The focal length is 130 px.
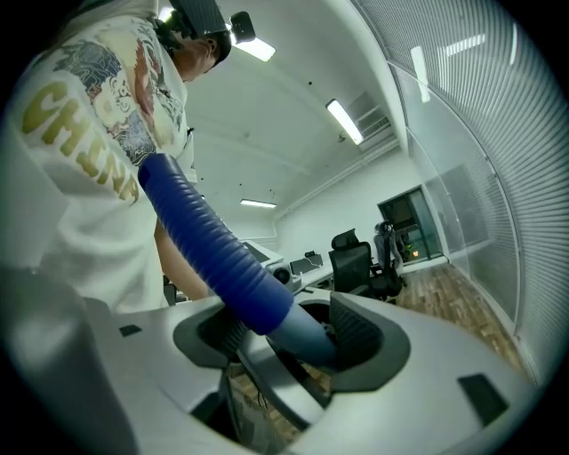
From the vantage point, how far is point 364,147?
3.015 m

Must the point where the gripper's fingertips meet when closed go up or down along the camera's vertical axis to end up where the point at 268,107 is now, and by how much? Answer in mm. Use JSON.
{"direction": "up", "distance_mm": 2372}

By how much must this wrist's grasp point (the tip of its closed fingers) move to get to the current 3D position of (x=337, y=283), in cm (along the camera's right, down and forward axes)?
(57.4, 59.6, 126.3)

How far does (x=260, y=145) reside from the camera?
115.36 inches

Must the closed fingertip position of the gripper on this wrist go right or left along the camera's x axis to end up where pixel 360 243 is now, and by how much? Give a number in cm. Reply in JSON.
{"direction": "right", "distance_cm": 70.8}

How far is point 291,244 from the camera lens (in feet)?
17.785

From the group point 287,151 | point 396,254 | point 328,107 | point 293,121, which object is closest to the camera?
point 328,107

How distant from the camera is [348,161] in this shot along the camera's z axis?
3540mm

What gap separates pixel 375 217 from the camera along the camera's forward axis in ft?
10.620

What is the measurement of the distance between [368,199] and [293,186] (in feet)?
8.483

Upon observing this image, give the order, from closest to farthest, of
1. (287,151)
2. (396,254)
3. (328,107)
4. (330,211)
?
(328,107) → (396,254) → (287,151) → (330,211)

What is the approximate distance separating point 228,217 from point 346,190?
4133 mm

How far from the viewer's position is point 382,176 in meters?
3.036

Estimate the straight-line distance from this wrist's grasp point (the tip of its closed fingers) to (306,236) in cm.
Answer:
485.0

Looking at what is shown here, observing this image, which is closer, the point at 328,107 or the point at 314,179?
the point at 328,107

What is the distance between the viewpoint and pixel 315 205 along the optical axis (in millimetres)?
4613

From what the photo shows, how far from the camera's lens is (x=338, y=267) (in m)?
1.410

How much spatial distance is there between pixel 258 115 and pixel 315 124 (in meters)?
1.333

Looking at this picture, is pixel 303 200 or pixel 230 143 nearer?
pixel 230 143

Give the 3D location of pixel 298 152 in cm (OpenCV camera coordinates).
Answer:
(32.3, -200.1, 340.7)

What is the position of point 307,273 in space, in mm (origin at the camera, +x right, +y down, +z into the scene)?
(359, 843, 2234)

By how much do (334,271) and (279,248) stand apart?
4587mm

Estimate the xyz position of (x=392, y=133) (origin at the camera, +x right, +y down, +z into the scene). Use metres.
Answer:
(2.702, -2.331, 2.471)

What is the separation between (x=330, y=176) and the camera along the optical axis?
4041mm

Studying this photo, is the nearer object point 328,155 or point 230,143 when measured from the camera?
point 230,143

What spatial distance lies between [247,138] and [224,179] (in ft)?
4.948

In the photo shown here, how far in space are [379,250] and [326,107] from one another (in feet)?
8.338
